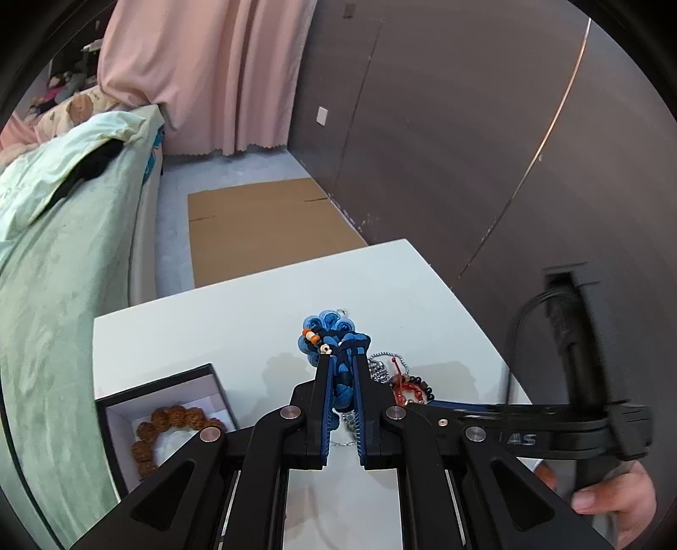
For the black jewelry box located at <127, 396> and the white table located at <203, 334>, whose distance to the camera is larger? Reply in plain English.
Of the black jewelry box located at <127, 396> and the white table located at <203, 334>, the one farther from the camera is the white table.
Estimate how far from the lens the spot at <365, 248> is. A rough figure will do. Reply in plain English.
The distance from the camera to the spot at <365, 248> is 35 cm.
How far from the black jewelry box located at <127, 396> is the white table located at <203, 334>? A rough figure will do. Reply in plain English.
The direct distance between the white table located at <203, 334> and the black jewelry box located at <127, 396> works out to 11 cm.
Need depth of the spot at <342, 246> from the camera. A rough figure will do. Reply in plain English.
The depth of the spot at <342, 246> is 103 cm.
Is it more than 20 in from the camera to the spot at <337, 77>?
Yes
